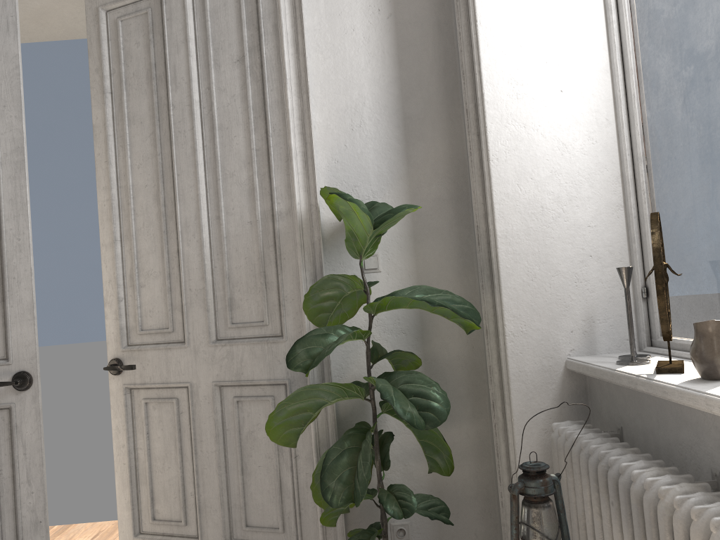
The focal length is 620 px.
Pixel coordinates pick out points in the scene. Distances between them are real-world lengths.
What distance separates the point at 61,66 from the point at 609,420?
42036mm

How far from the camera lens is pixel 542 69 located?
219cm

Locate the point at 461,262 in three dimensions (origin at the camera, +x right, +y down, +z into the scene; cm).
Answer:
(41, -5, 253)

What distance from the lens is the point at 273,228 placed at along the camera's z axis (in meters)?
2.59

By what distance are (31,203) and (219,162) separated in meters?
42.3

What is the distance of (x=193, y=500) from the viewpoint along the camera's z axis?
8.98 ft

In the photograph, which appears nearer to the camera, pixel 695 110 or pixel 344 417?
pixel 695 110

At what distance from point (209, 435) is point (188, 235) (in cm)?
87

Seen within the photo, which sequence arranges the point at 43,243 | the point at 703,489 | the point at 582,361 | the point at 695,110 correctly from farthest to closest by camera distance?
the point at 43,243
the point at 582,361
the point at 695,110
the point at 703,489

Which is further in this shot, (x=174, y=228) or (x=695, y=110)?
(x=174, y=228)

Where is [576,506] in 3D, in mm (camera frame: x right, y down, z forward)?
(630, 671, 1810)

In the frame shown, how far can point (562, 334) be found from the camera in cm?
215

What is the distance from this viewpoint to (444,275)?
2.52 m

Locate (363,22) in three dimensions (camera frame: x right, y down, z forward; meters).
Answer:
(0.02, -1.04, 2.57)

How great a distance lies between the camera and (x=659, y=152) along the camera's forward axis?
79.1 inches

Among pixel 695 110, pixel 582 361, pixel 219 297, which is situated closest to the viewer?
pixel 695 110

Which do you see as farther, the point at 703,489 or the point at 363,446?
the point at 363,446

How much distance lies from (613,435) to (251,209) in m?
1.63

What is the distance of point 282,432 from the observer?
7.49ft

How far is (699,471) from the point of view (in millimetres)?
1482

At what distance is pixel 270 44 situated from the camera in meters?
2.59

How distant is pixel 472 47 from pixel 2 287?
2073 millimetres

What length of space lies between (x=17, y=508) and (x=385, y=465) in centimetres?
151
